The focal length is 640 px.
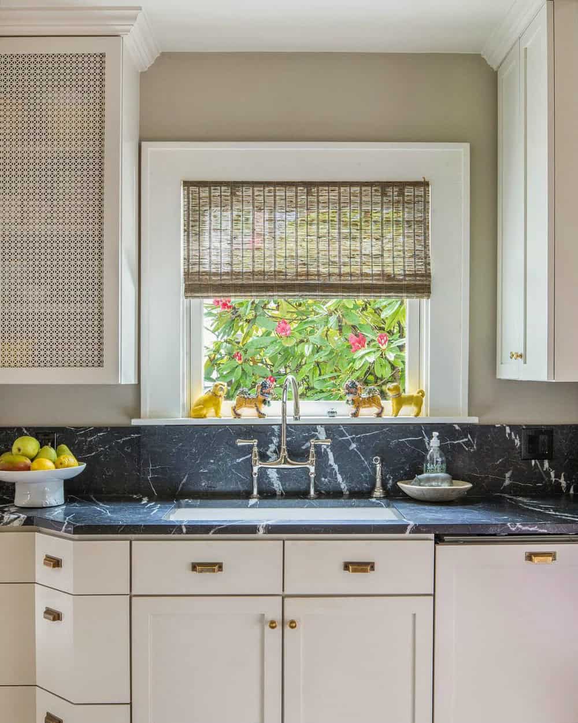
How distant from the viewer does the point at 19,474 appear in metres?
2.11

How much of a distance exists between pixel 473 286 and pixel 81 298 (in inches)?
58.1

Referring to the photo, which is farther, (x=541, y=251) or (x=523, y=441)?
(x=523, y=441)

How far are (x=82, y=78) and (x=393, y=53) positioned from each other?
118 cm

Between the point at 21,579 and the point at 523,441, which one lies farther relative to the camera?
the point at 523,441

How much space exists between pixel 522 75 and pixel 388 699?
2098 mm

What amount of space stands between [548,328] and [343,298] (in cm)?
79

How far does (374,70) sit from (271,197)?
64 centimetres

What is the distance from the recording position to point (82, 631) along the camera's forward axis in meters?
1.92

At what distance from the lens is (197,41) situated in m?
2.40

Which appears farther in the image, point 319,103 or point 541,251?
point 319,103

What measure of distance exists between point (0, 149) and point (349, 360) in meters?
1.48

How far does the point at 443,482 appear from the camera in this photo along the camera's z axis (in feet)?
7.52

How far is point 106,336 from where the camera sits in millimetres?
2217

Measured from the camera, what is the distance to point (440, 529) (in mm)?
1943

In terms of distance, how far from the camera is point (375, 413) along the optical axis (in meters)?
2.49

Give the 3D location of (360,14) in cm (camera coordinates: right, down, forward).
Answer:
(25, -120, 222)

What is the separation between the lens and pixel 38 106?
2.21m

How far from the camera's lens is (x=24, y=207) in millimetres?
2215

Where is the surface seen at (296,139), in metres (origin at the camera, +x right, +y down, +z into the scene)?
(0.03, -0.86, 2.49)

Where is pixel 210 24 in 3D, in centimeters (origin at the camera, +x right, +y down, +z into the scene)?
(-28, -120, 227)
